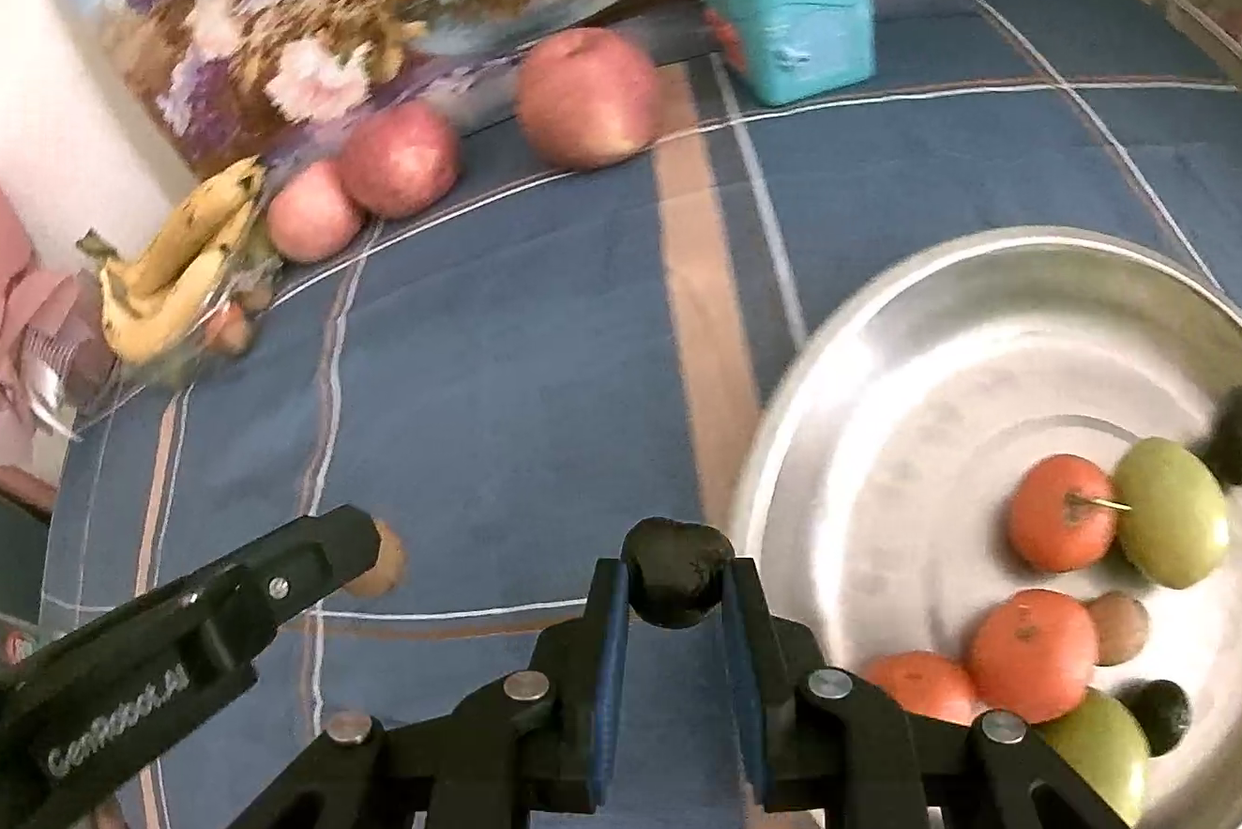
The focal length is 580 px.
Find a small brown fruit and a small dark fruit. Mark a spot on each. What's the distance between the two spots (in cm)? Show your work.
Small brown fruit: pixel (1120, 628), depth ≈ 11.7 cm
Small dark fruit: pixel (678, 570), depth ≈ 11.0 cm
Offset across the image ≈ 12.8 cm
Depth offset = 11.7 − 11.0 = 0.7 cm
Straight-line distance = √(offset across the image² + depth offset²) = √(12.8² + 0.7²) = 12.8 cm
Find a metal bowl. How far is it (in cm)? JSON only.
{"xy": [906, 366], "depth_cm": 17.9}
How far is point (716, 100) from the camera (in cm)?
27.5
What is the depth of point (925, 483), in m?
0.173
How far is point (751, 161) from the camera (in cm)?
24.2
